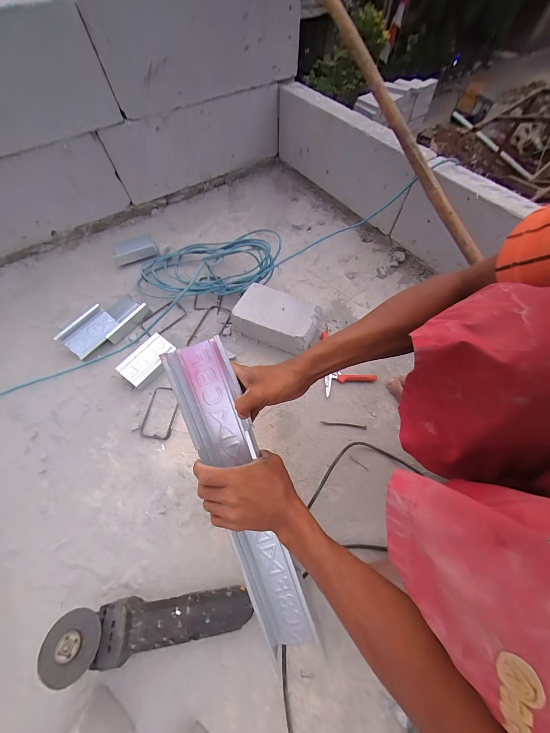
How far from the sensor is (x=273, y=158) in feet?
3.296

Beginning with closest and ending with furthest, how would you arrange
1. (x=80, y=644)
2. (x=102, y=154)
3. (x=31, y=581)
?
(x=80, y=644)
(x=31, y=581)
(x=102, y=154)

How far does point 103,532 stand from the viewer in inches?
18.51

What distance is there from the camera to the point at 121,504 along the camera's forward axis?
0.488 meters

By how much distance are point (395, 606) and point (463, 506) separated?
168mm

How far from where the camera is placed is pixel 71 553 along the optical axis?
0.456m

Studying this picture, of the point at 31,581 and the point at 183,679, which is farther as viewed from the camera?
the point at 31,581

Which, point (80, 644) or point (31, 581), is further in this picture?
point (31, 581)

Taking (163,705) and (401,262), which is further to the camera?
(401,262)

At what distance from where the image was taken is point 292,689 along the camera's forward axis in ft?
1.240

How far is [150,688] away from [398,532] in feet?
1.689

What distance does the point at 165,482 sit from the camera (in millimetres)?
507

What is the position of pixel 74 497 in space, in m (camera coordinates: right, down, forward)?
(-0.395, 0.258, 0.493)

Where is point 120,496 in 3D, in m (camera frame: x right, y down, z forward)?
(-0.305, 0.258, 0.495)

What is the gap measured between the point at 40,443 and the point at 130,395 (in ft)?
0.656

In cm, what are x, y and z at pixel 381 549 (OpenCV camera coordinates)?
(19.1, 32.8, 44.8)

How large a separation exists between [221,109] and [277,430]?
101.4cm

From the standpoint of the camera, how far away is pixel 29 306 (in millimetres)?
693

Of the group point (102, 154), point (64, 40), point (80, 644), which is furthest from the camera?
point (102, 154)

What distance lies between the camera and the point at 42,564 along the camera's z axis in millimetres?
447

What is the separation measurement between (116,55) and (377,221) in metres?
0.782

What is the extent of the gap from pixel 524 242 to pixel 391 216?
617 mm

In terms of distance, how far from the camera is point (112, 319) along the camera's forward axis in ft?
2.166
